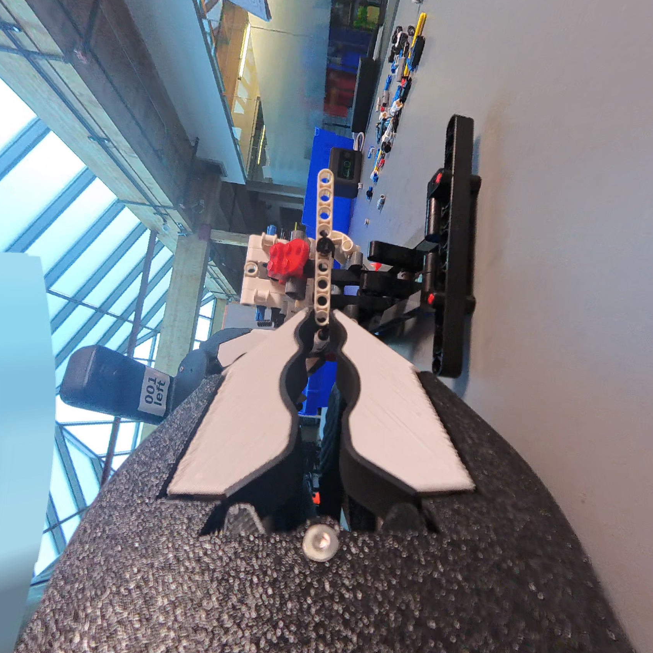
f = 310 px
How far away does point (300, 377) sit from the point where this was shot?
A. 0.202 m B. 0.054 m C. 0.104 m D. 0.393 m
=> C
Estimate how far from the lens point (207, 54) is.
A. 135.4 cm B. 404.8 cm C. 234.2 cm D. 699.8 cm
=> B
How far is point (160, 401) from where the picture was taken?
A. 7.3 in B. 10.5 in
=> B
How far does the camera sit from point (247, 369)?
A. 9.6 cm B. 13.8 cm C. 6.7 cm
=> A
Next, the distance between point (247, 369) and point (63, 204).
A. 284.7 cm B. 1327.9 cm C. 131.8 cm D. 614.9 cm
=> D
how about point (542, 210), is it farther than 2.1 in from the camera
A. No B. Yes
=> B
